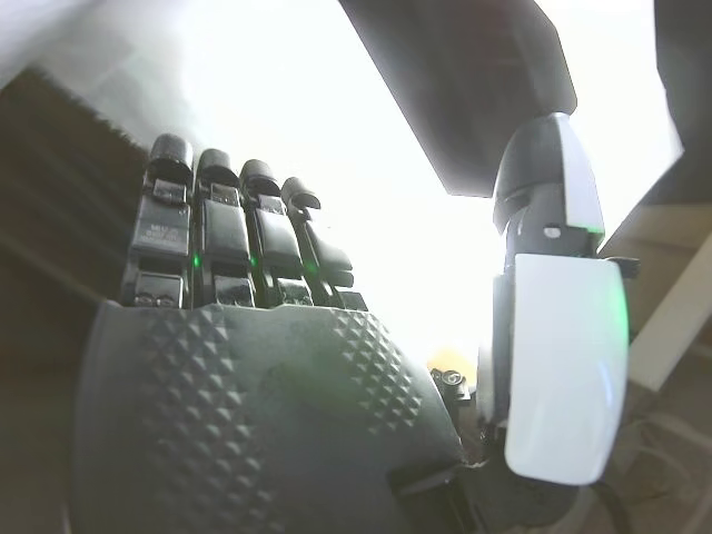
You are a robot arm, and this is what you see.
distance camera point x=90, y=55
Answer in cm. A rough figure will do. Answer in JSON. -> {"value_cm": 33}
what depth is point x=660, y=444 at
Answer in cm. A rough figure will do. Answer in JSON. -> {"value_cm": 183}
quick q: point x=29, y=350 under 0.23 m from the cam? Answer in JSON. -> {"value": false}
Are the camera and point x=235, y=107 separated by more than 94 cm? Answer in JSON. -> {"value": false}
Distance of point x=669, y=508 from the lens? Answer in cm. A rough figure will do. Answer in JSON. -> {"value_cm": 172}
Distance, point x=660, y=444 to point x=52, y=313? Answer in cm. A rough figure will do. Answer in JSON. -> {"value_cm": 245}
